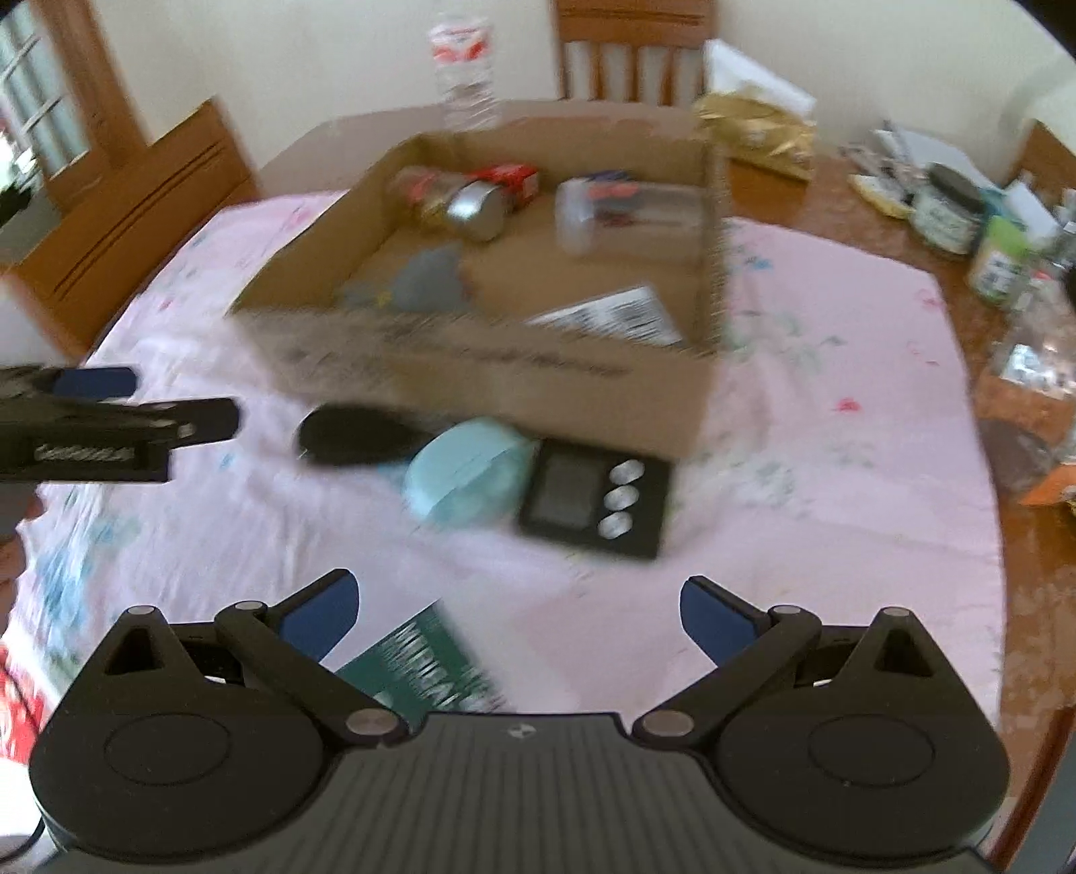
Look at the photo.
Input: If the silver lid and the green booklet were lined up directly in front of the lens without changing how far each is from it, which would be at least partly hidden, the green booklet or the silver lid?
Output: The silver lid.
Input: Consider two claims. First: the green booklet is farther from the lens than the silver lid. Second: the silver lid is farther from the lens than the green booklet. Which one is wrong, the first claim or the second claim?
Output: The first claim.
